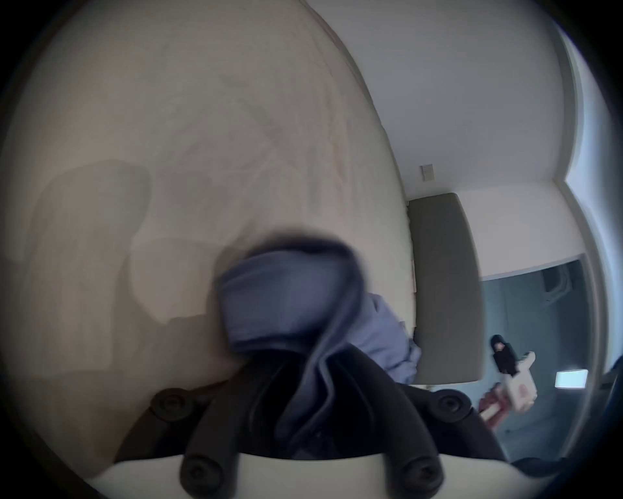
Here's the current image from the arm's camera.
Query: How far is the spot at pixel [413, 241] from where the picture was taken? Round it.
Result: ~132 centimeters
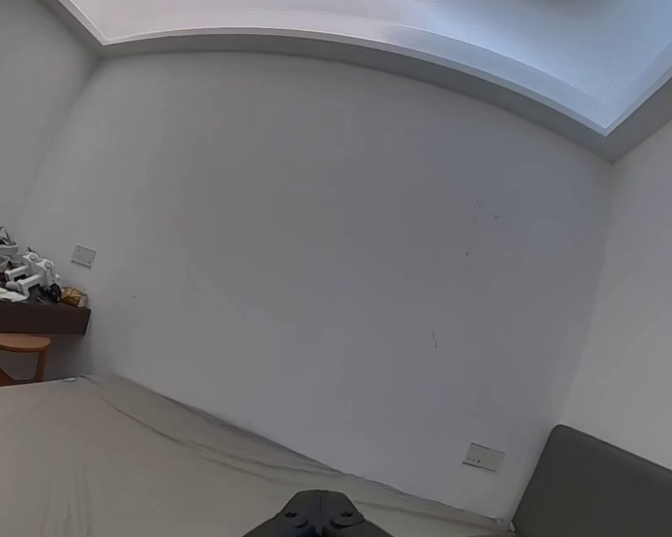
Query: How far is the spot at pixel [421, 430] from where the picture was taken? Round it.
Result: ~130 centimeters
